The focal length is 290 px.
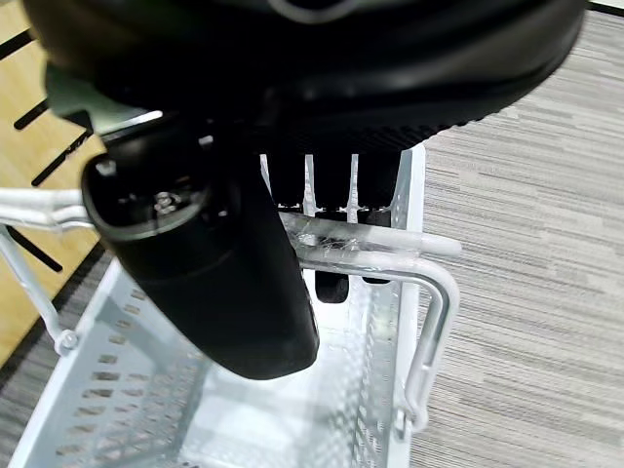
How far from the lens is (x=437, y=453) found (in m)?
0.524

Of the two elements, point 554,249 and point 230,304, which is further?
point 554,249

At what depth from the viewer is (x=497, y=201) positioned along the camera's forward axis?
89.4cm

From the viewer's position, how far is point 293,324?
76 mm

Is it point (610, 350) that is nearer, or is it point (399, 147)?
point (399, 147)

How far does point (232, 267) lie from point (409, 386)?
13.7cm

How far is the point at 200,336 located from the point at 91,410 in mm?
261

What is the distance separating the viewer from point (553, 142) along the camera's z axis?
1.066m

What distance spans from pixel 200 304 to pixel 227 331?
12mm

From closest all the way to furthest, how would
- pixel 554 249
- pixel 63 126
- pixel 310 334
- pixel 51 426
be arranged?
pixel 310 334, pixel 51 426, pixel 63 126, pixel 554 249

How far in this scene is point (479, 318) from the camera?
0.673 metres

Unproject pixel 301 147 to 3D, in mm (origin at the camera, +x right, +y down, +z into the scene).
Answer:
(-2, -21, 65)

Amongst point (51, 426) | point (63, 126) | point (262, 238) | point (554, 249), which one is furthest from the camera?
point (554, 249)

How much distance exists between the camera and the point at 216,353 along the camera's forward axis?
0.245 ft

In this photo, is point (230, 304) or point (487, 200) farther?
point (487, 200)

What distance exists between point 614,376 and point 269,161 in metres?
0.866

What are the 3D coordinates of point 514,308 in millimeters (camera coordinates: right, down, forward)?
(474, 152, 689)

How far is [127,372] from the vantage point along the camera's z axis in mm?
275

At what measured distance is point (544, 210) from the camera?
2.870ft

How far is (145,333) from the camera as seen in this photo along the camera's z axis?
0.292m

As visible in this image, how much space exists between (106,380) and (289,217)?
26.0 centimetres

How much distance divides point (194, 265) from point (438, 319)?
0.104 meters

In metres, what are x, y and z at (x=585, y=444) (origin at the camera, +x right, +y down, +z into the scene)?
(0.506, 0.370, 0.531)
